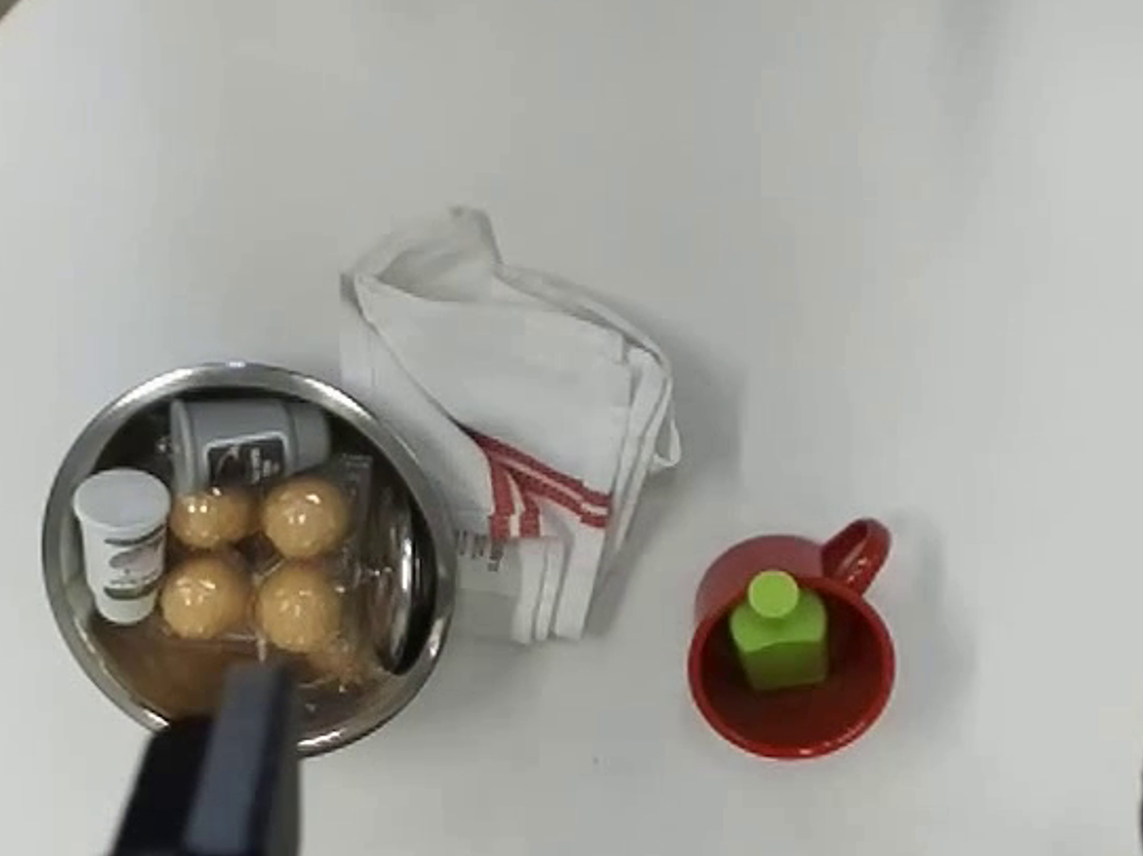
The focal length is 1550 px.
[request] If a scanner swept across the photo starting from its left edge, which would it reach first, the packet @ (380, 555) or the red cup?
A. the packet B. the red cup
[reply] A
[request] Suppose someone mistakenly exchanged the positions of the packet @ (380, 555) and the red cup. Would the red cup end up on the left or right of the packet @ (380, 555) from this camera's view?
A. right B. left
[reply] B
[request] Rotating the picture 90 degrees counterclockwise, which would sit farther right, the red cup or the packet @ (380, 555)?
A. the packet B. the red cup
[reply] B
